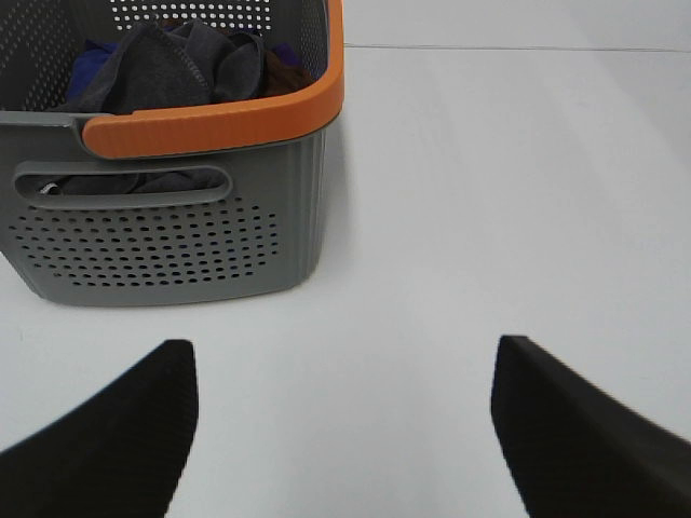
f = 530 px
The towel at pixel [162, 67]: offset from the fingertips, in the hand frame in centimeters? 13.8 centimetres left; 4.6 centimetres up; 34.4 centimetres forward.
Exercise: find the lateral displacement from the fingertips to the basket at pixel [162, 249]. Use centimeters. 12.0 centimetres left.
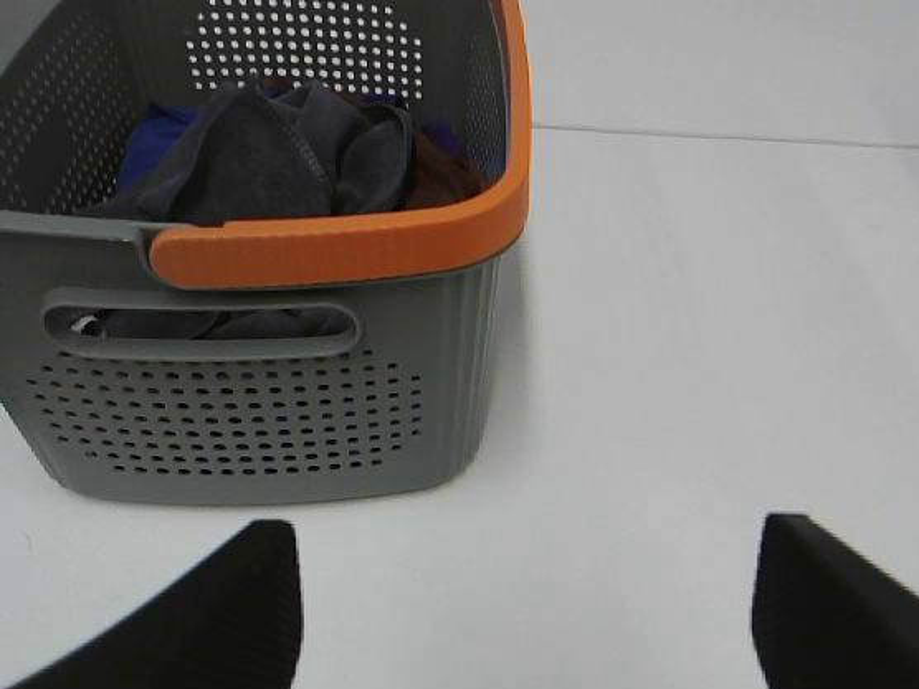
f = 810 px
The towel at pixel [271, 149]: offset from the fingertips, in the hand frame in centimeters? 13.2 centimetres left; 2.2 centimetres up; 35.5 centimetres forward.
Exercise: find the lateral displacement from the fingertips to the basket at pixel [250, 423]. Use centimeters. 12.4 centimetres left.
